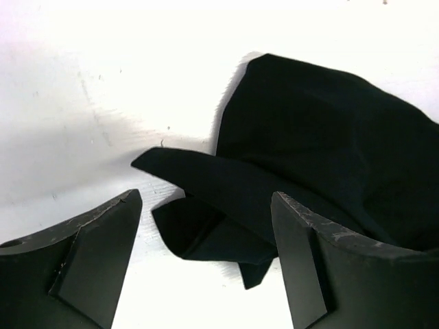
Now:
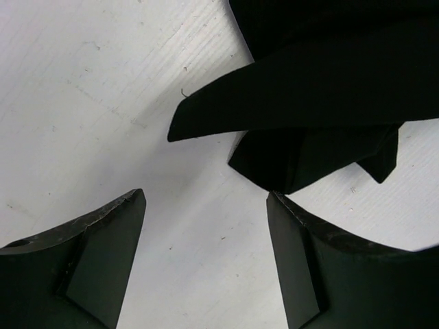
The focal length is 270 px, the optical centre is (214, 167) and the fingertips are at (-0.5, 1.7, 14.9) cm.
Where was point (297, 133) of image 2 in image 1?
[216, 218]
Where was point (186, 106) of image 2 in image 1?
[159, 152]
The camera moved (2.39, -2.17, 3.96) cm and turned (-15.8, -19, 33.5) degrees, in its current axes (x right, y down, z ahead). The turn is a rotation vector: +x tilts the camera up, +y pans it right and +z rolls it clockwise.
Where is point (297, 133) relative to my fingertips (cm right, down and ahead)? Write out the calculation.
Same point in image 1: (216, 218)
Lens distortion: small
With the camera's turn undone = (216, 218) rotated by (15.8, 19, -33.5) degrees = (312, 110)
Parallax in y = 110 - 133 = -23 px
Pixels from centre = 110 - 167 = -57 px
Depth = (focal length * move down - pixels from centre * move ahead) / parallax = (270 * (-2.17) - (-57) * 3.96) / (-23) = (-585.9 - (-225.72)) / (-23) = -360.18 / (-23) = 15.7 cm
Right of the camera = (x - centre x) * depth / focal length = (297 - 214) * 15.7 / 270 = 4.8 cm
Down from the camera = (y - centre y) * depth / focal length = (133 - 167) * 15.7 / 270 = -2.0 cm
From the fingertips = (right, down, depth) - fingertips = (4.8, -2.0, 15.7) - (-0.5, 1.7, 14.9) = (5.3, -3.7, 0.8) cm
Would closing now pinch that exact spot? no
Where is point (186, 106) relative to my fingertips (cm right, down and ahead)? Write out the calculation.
Same point in image 1: (159, 152)
Lens distortion: small
With the camera's turn undone = (159, 152) rotated by (15.8, 19, -33.5) degrees = (223, 87)
Parallax in x = 223 - 186 = 37 px
Pixels from centre = 223 - 214 = 9 px
Depth = (focal length * move right - pixels from centre * move ahead) / parallax = (270 * 2.39 - 9 * 3.96) / 37 = (645.3 - 35.64) / 37 = 609.66 / 37 = 16.5 cm
Right of the camera = (x - centre x) * depth / focal length = (186 - 214) * 16.5 / 270 = -1.7 cm
Down from the camera = (y - centre y) * depth / focal length = (106 - 167) * 16.5 / 270 = -3.7 cm
From the fingertips = (right, down, depth) - fingertips = (-1.7, -3.7, 16.5) - (-0.5, 1.7, 14.9) = (-1.2, -5.4, 1.6) cm
Would closing now pinch that exact spot? no
